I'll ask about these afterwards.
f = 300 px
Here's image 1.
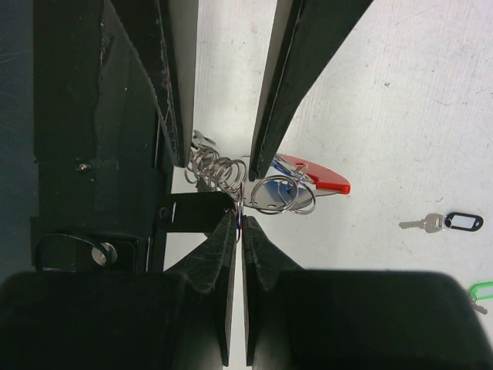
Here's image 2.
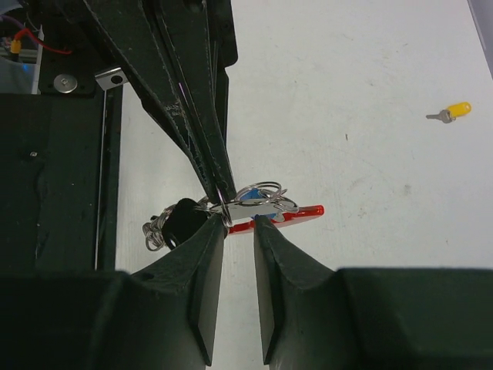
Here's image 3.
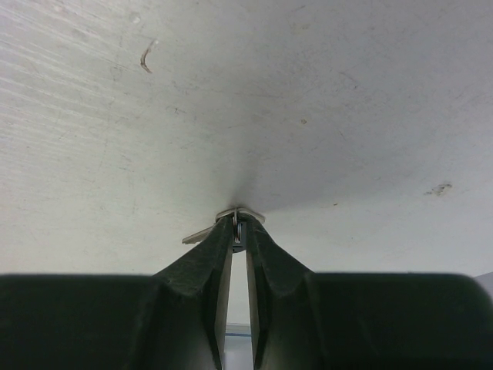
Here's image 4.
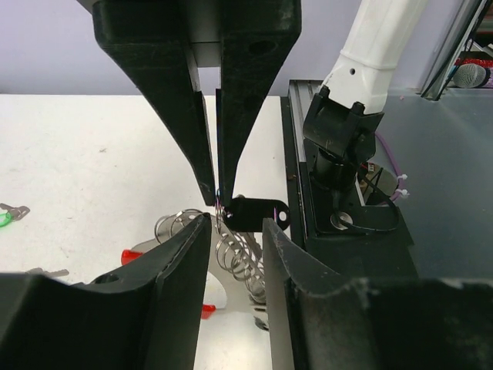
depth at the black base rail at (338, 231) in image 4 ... 15.9 inches.
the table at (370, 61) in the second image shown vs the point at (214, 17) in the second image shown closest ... The point at (214, 17) in the second image shown.
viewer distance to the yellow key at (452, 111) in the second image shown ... 21.7 inches.
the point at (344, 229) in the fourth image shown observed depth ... 15.9 inches.
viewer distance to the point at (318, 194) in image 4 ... 17.5 inches.
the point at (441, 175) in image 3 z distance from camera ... 5.7 inches.
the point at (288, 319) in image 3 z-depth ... 1.9 inches.
